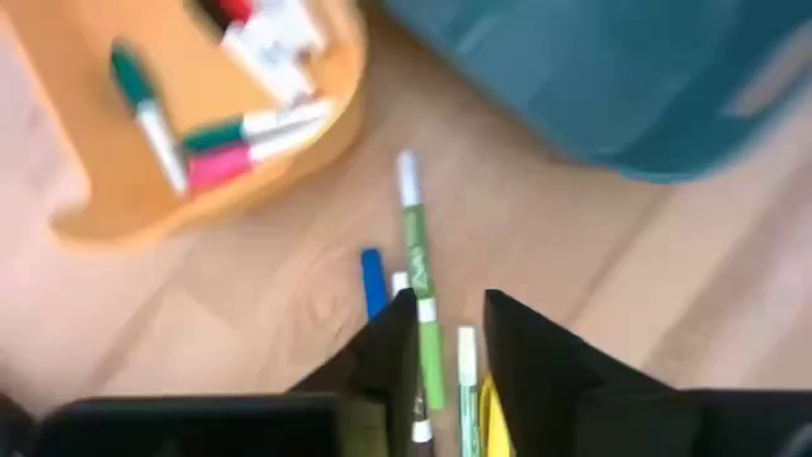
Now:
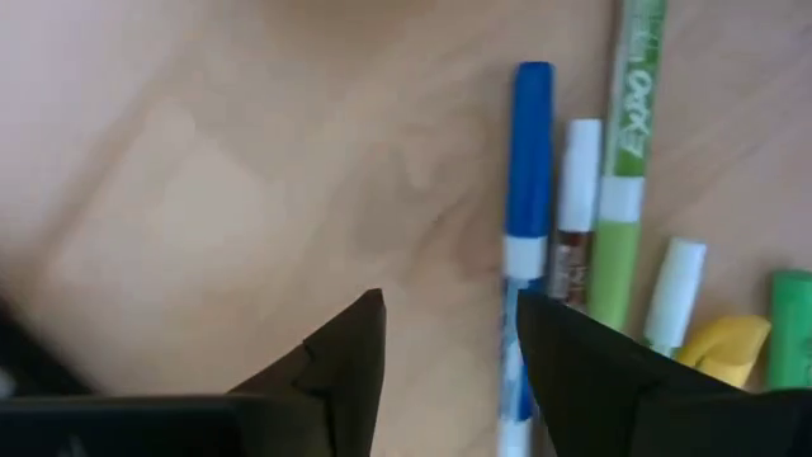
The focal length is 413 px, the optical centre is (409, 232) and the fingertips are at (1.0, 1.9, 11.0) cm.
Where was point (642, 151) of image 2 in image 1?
[427, 285]
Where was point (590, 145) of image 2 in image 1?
[403, 283]
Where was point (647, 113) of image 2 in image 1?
[424, 266]
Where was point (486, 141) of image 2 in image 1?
[353, 288]
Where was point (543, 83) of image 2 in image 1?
[375, 257]
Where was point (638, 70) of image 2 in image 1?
[416, 247]
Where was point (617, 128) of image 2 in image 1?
[413, 275]
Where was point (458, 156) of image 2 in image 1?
[342, 296]
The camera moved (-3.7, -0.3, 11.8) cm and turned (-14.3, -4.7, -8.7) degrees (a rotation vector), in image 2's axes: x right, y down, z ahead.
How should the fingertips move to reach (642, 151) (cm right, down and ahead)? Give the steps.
In image 1: (427, 285)
Lens distortion: small
Without the rotation = (427, 285) rotated by (14.3, 4.7, 8.7) degrees = (461, 186)
Disparity in x = 461 - 642 = -181 px
Pixels from centre = 461 - 409 = 52 px
Depth = (focal length * move right - pixels from centre * move ahead) / disparity = (413 * (-3.7) - 52 * 11.8) / (-181) = (-1528.1 - 613.6) / (-181) = -2141.7 / (-181) = 11.8 cm
Right of the camera = (x - centre x) * depth / focal length = (642 - 409) * 11.8 / 413 = 6.7 cm
Down from the camera = (y - centre y) * depth / focal length = (151 - 232) * 11.8 / 413 = -2.3 cm
Offset = (right, down, depth) - fingertips = (6.7, -2.3, 11.8) - (1.0, 1.9, 11.0) = (5.7, -4.2, 0.8) cm
Is that point where the fingertips would close? no
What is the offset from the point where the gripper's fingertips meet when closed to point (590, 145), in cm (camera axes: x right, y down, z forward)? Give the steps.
In image 1: (403, 283)
Lens distortion: small
Without the rotation = (403, 283) rotated by (14.3, 4.7, 8.7) degrees = (437, 181)
Disparity in x = 437 - 590 = -153 px
Pixels from centre = 437 - 409 = 28 px
Depth = (focal length * move right - pixels from centre * move ahead) / disparity = (413 * (-3.7) - 28 * 11.8) / (-153) = (-1528.1 - 330.4) / (-153) = -1858.5 / (-153) = 12.1 cm
Right of the camera = (x - centre x) * depth / focal length = (590 - 409) * 12.1 / 413 = 5.3 cm
Down from the camera = (y - centre y) * depth / focal length = (145 - 232) * 12.1 / 413 = -2.5 cm
Offset = (right, down, depth) - fingertips = (5.3, -2.5, 12.1) - (1.0, 1.9, 11.0) = (4.3, -4.4, 1.1) cm
Is that point where the fingertips would close? no
